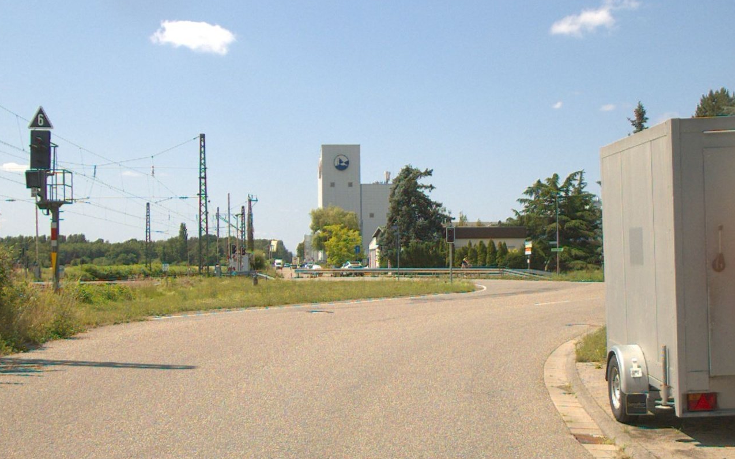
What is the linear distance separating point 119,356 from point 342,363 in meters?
3.36

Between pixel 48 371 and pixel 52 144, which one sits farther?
pixel 52 144

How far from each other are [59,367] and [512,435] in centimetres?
695

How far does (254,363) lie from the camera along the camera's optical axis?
13.2 meters

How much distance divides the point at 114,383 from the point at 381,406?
3.51 m

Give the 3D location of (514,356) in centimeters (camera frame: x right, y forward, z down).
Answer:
(230, 1446, 189)

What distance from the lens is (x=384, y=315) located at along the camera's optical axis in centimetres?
2316

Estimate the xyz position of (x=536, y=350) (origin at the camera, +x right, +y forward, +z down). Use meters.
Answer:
(2.81, 15.40, 1.92)

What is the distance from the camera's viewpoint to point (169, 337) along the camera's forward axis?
16760 millimetres

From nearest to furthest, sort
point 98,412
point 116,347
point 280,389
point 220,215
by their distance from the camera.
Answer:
point 98,412 → point 280,389 → point 116,347 → point 220,215

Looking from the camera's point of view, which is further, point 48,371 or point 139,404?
point 48,371

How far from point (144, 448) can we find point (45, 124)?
26558 mm

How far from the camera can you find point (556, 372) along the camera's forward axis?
12376mm

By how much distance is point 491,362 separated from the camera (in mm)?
13606

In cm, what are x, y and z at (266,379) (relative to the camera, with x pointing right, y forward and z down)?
(-126, 1151, 178)

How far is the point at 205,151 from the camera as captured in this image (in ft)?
242

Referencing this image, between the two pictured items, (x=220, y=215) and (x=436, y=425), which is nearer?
(x=436, y=425)

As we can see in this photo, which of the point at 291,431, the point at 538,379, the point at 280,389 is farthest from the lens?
the point at 538,379

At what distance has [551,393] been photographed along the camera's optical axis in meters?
10.5

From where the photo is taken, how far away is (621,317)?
9842 millimetres

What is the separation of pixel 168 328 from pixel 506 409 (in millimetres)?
10804

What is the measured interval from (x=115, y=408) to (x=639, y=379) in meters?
5.12

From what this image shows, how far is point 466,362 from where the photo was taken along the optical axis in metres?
13.6
